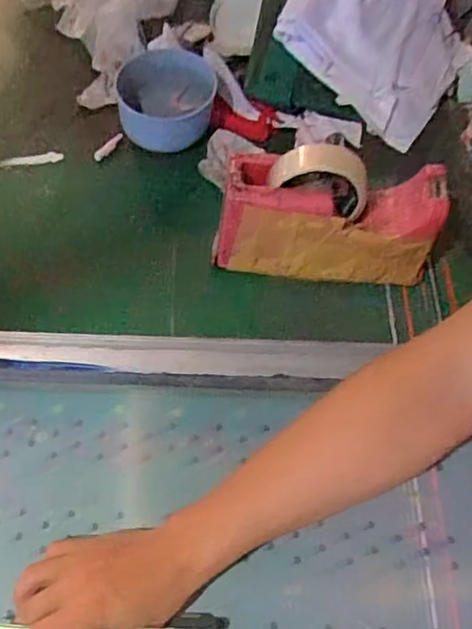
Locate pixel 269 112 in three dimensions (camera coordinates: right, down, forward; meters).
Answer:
(0.032, -0.221, 0.731)

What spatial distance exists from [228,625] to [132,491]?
137 mm

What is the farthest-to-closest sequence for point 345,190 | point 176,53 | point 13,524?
point 176,53 → point 345,190 → point 13,524

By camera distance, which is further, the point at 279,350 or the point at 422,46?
the point at 422,46

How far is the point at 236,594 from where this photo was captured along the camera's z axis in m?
0.453

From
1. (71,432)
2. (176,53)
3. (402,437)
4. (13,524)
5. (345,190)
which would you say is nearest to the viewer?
(402,437)

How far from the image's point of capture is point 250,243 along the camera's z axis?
0.586m

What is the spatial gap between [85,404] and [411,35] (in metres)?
0.528

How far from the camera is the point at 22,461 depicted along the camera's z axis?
491 millimetres

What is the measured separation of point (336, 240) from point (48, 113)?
0.379 metres

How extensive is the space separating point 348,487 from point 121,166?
45.2cm

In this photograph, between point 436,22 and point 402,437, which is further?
point 436,22

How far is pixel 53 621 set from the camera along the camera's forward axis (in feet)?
1.247

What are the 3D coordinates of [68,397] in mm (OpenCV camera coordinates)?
(-157, 78, 526)

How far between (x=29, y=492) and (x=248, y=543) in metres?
0.200

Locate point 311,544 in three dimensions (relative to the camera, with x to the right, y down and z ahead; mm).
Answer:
(63, 195, 481)

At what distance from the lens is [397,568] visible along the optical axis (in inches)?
18.97

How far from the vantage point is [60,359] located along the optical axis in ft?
1.714

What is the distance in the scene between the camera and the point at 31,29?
78.6 cm

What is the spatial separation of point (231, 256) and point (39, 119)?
0.303 m

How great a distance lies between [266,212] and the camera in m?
0.556

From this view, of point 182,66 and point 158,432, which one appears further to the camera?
point 182,66

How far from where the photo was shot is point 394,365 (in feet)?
1.405
